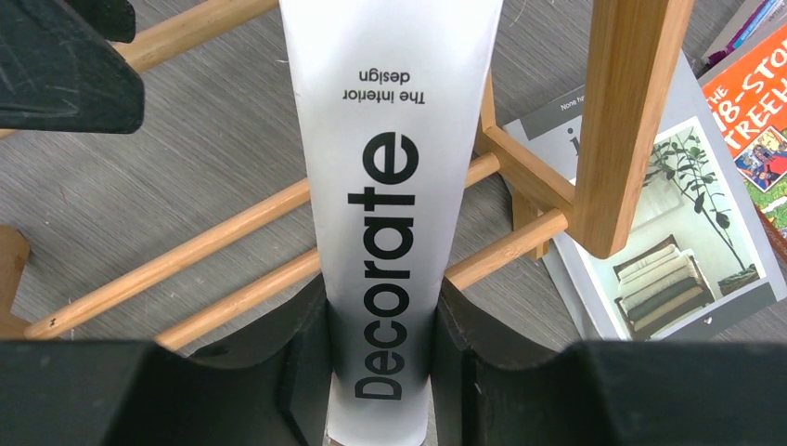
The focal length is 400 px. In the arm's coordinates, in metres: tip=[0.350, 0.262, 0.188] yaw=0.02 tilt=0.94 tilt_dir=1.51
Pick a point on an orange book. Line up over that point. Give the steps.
Orange book: pixel (744, 84)
Going straight down, the gripper lands at: (380, 276)
Gap right in the picture ≈ 0.297 m
Gap up in the picture ≈ 0.139 m
Picture right, in the arm's axes = (cos(yaw), sin(yaw)) = (cos(0.02), sin(0.02)) = (1.000, 0.020)
Picture up, in the arm's axes = (-sin(yaw), cos(yaw)) = (-0.020, 1.000)
Move = gap right × picture right + gap up × picture up = 0.297 × (1.000, 0.020) + 0.139 × (-0.020, 1.000) = (0.294, 0.145) m
Goal = tip + move = (0.350, 0.262) + (0.294, 0.145) = (0.644, 0.407) m
Length of the move = √(0.294² + 0.145²) = 0.328 m
Lined up already (within 0.02 m)? 0.328 ≥ 0.02, so no
